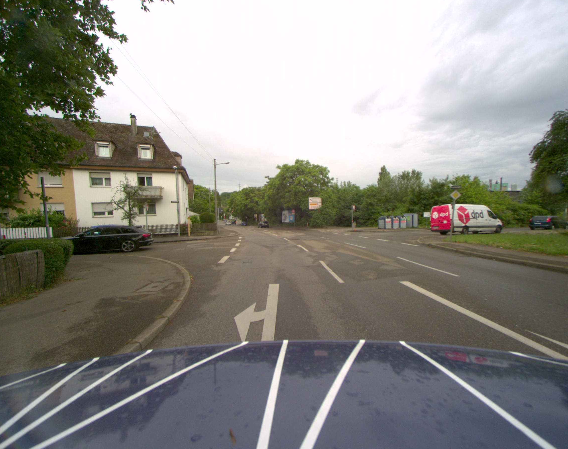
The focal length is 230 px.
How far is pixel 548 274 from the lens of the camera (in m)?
6.70

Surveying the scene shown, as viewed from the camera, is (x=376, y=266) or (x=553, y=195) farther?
(x=553, y=195)

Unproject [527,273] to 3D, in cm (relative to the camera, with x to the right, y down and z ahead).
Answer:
(738, 148, 674)

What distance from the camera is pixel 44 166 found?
254 inches

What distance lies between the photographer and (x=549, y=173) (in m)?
11.4

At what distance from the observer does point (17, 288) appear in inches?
175

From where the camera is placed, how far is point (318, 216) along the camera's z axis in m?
33.9

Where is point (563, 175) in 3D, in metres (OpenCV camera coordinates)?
(13.34, -2.33, 10.65)

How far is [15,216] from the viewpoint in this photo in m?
5.80

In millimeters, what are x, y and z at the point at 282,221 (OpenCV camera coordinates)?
(-301, -578, 51605)

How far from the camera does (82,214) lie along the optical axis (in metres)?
21.3

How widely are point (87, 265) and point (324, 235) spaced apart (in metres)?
17.9

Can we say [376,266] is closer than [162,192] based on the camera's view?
Yes

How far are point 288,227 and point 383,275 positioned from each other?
35.5 meters

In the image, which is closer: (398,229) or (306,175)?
(398,229)

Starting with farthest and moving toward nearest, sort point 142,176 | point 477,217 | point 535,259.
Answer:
1. point 142,176
2. point 477,217
3. point 535,259

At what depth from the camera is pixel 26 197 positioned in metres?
6.10

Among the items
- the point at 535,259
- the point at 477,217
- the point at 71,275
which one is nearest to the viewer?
the point at 71,275

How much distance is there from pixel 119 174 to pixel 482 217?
3301 cm

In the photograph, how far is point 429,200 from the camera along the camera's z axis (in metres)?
32.2

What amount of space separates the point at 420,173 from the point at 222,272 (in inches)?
1599

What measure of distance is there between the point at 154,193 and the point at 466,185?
1733 inches

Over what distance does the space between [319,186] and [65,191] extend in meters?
31.4
